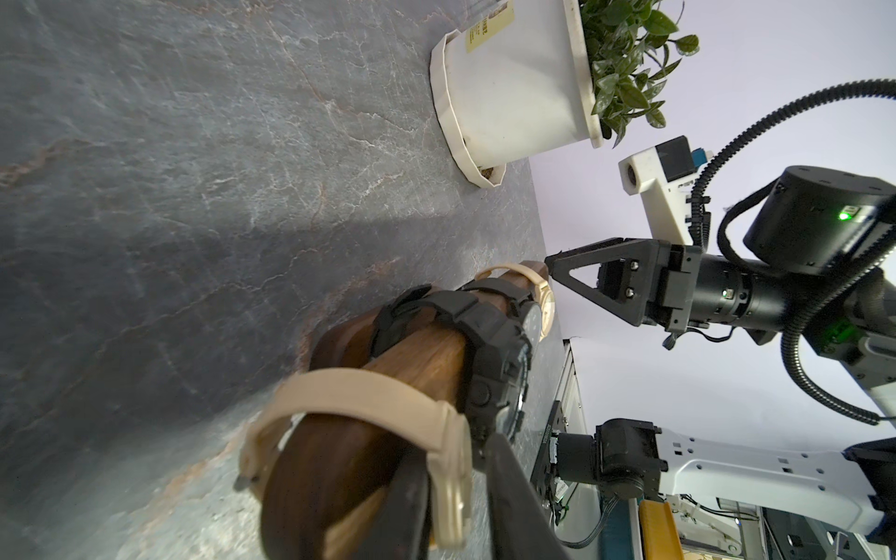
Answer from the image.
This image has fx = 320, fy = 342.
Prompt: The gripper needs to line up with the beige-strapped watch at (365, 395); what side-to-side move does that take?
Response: Left by 2.2 cm.

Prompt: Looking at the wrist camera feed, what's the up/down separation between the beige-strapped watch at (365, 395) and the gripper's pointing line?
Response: Up by 2.6 cm.

